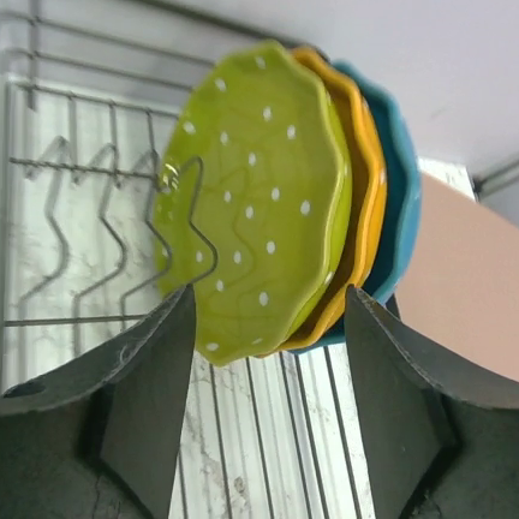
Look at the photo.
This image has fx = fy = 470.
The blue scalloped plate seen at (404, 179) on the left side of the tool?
no
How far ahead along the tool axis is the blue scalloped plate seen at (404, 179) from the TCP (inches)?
4.1 in
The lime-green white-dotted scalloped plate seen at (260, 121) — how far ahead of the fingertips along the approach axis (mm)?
167 mm
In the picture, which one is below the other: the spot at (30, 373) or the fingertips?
the spot at (30, 373)
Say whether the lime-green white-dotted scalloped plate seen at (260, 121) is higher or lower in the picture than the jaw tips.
higher
